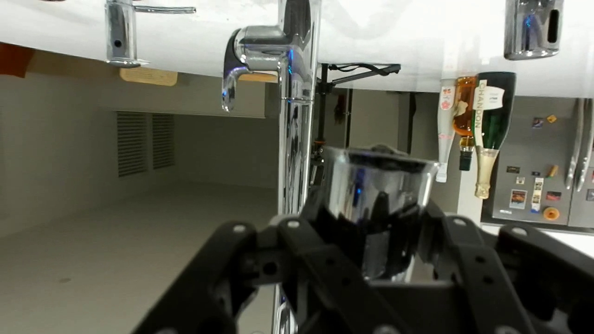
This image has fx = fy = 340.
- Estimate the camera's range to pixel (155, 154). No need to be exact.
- about 7.38 m
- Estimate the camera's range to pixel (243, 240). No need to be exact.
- about 0.11 m
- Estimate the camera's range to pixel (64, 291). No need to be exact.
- about 3.29 m
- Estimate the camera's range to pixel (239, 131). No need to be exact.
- about 7.50 m
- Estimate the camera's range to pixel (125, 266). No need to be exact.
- about 3.88 m
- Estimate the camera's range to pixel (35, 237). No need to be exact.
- about 4.50 m
